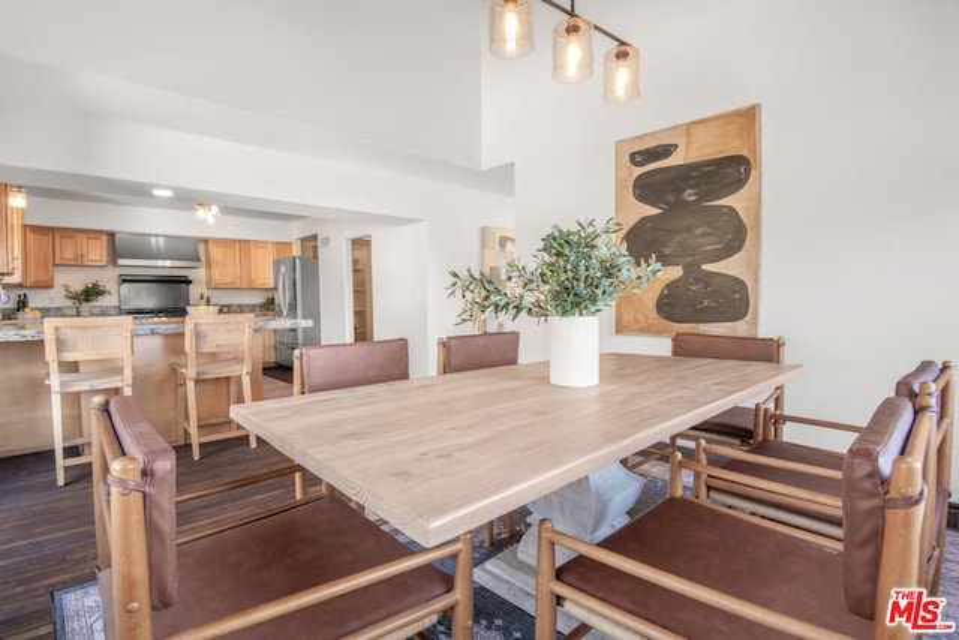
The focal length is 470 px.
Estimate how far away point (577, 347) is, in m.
1.496
